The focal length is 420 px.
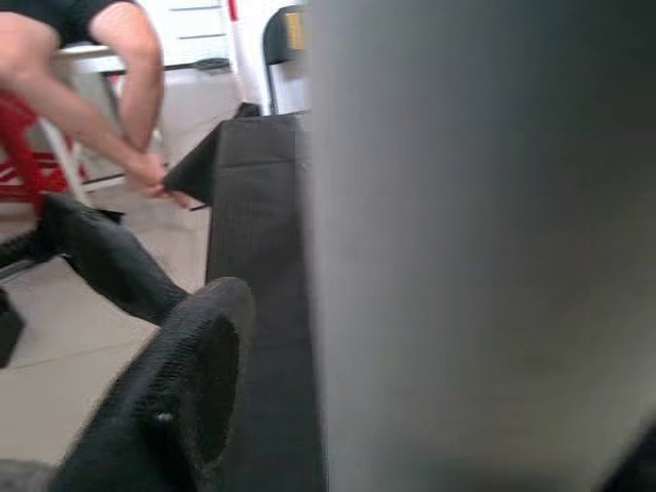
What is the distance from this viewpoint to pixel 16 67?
34.73 inches

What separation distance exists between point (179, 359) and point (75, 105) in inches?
43.49

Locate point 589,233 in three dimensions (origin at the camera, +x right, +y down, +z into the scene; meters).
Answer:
(0.030, -0.001, 0.048)

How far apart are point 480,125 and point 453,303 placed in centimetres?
2.7

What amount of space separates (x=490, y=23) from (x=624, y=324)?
1.71 inches

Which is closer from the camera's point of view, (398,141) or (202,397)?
(398,141)

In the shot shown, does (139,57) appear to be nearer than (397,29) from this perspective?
No

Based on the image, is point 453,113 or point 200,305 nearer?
point 453,113

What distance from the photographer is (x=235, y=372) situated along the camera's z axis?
0.08 m

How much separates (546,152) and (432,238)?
0.66 inches

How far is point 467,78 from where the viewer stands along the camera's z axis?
1.60 inches

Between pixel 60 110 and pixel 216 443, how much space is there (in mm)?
1104

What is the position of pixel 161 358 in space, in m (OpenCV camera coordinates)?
(-0.026, 0.018, 0.064)

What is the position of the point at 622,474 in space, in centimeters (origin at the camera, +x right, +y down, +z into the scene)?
(5.5, 4.3, 7.7)

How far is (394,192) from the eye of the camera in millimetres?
52

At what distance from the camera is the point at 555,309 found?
5.5 centimetres

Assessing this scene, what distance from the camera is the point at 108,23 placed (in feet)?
3.06

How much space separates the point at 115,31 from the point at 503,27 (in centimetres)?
112.9

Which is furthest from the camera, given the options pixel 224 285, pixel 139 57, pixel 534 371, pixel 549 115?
pixel 139 57

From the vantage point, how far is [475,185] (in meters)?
0.05

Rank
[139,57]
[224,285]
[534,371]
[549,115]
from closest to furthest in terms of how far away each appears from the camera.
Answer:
[549,115]
[534,371]
[224,285]
[139,57]

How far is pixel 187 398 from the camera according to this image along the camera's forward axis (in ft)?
0.21

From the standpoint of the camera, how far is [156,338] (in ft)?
0.23
